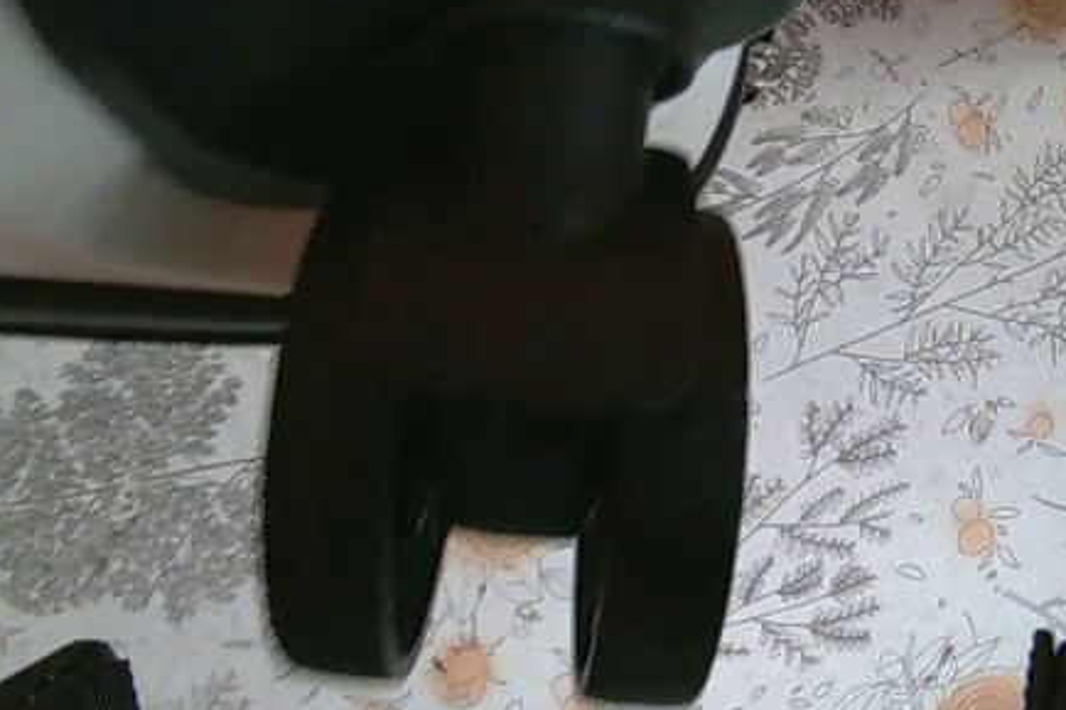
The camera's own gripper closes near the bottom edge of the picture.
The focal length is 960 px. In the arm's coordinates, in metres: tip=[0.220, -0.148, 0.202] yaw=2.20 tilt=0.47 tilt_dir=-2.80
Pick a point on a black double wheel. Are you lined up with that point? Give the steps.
Black double wheel: pixel (504, 433)
Spot straight below the gripper: (583, 689)
Gap right in the picture ≈ -0.008 m
Gap up in the picture ≈ 0.025 m
Picture right, in the arm's axes = (cos(yaw), sin(yaw)) = (cos(2.20), sin(2.20)) = (-0.589, 0.808)
Picture up, in the arm's axes = (-sin(yaw), cos(yaw)) = (-0.808, -0.589)
Move = gap right · picture right + gap up · picture up = -0.008 · (-0.589, 0.808) + 0.025 · (-0.808, -0.589) = (-0.015, -0.021) m
Target = tip + move = (0.220, -0.148) + (-0.015, -0.021) = (0.205, -0.169) m
Length of the move = √((-0.015)² + (-0.021)²) = 0.026 m
Lined up (within 0.02 m)? 0.026 ≥ 0.02, so no
